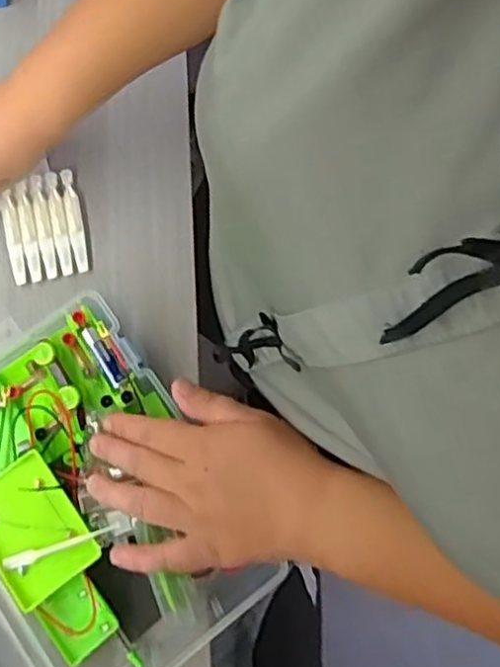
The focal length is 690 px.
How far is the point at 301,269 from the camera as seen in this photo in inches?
11.02

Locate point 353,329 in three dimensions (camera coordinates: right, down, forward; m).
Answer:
(0.037, -0.004, 0.274)

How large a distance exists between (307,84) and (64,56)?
23.7 centimetres

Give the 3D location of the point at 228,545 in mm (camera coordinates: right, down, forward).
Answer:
(-17, 120, 434)

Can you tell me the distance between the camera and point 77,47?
0.402m

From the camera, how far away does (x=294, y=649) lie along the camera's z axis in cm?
115.8

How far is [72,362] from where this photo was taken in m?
0.508

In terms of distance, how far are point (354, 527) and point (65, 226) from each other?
0.285m

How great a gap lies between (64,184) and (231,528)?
274 mm

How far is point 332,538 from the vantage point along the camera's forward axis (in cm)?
42.1

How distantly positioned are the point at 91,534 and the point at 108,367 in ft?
0.354

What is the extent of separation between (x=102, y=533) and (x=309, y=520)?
0.447 feet

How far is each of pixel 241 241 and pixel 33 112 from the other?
0.669 feet

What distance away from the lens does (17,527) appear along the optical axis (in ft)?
1.520

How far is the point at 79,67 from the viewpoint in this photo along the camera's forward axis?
1.336 feet

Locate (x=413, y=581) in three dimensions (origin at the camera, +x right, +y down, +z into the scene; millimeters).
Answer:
(82, 126, 410)

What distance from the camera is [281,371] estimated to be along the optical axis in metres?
0.386

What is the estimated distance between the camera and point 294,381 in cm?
37.8
